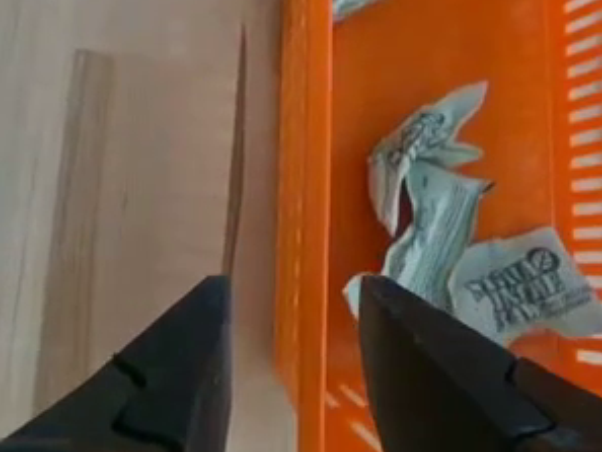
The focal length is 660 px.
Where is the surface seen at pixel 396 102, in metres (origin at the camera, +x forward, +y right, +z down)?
(0.189, 0.026, -0.035)

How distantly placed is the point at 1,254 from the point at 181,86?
0.061 metres

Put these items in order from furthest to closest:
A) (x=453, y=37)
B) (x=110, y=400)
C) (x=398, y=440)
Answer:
1. (x=453, y=37)
2. (x=398, y=440)
3. (x=110, y=400)

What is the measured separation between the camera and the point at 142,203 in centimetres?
16.3

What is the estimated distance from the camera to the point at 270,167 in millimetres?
176

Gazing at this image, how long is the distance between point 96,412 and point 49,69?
11.9cm

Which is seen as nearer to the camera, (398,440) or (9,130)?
(398,440)

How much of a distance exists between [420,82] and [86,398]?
15.0 centimetres

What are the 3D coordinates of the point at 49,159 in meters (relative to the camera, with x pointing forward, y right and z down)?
(0.156, -0.061, -0.016)

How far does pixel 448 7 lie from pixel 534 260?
0.078 meters

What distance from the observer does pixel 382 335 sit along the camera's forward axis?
9.5 cm

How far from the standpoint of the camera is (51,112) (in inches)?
6.19

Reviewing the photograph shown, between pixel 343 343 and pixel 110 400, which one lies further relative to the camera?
pixel 343 343

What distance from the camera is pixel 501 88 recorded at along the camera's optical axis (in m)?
0.201

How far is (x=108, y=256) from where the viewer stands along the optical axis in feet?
0.522

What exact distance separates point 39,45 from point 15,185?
36 mm

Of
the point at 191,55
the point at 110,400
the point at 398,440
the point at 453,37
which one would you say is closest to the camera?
the point at 110,400

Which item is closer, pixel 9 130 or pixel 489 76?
pixel 9 130

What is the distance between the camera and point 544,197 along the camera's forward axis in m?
0.201

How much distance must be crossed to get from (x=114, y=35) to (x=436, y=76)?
0.302 ft

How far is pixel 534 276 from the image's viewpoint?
18.1cm

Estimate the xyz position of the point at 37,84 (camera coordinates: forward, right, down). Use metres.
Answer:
(0.157, -0.065, -0.035)

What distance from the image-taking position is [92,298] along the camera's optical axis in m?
0.157
